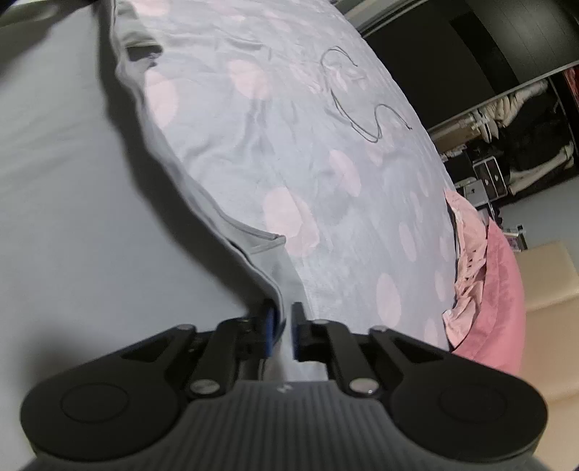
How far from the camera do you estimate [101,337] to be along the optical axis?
0.119m

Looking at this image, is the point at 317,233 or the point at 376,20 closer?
the point at 317,233

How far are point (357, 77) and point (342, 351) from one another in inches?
27.63

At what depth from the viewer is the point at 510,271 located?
1.956 feet

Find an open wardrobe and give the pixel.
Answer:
[507, 126]

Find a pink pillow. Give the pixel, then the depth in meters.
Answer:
(499, 290), 0.548 meters

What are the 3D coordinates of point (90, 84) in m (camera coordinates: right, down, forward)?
(-0.143, -0.117, 0.135)

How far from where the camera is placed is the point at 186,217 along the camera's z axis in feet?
0.517

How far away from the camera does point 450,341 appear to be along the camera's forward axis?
1.597 ft

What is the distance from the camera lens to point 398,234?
429 millimetres

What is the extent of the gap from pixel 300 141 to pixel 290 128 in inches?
0.79

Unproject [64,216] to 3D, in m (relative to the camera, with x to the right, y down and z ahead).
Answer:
(-0.127, -0.016, 0.118)

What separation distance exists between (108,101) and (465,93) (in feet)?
7.176

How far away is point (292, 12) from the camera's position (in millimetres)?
478

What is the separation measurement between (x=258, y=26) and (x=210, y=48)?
169 mm

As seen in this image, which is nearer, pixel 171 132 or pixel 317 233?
pixel 171 132

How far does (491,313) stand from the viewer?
49.1 cm

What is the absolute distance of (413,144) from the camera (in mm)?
738

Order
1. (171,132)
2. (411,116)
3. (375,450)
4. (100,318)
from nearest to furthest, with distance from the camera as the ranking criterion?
(375,450), (100,318), (171,132), (411,116)
